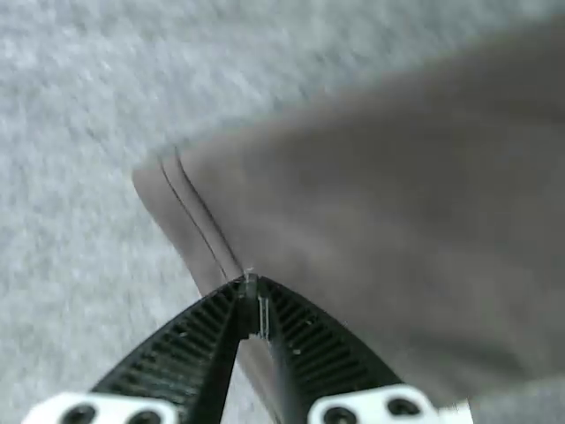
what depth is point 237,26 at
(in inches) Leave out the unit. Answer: 5.2
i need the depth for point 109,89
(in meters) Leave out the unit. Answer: 0.140
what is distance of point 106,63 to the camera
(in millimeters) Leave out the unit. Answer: 136
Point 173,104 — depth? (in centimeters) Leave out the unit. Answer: 14.2
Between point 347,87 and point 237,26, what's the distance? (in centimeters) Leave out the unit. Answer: 4.2
